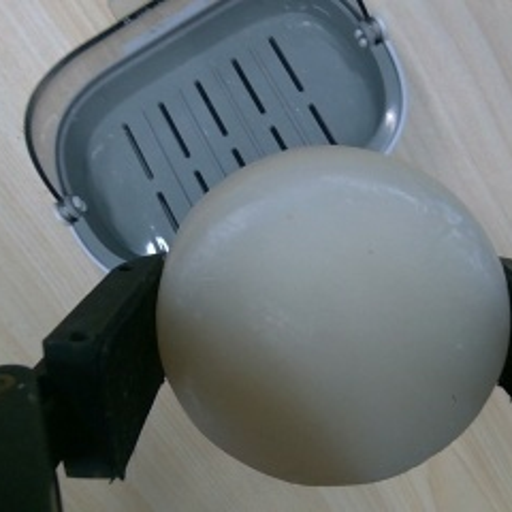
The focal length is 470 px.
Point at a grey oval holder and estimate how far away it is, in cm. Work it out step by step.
Location: (212, 84)
Opposite edges: (43, 177), (382, 26)
Size in pixels = √((382 − 43)² + (177 − 26)²) = 371 px
True size ≈ 13.1 cm
Depth = focal length × true size / size in pixels = 470 × 13.1 / 371 = 16.6 cm
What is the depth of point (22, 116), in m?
0.20
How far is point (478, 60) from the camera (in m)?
0.21
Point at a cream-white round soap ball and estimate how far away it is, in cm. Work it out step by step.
Location: (333, 297)
Opposite edges: (158, 315), (508, 315)
Size in pixels = 508 − 158 = 350 px
True size ≈ 6.2 cm
Depth = focal length × true size / size in pixels = 470 × 6.2 / 350 = 8.3 cm
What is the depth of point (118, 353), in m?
0.07
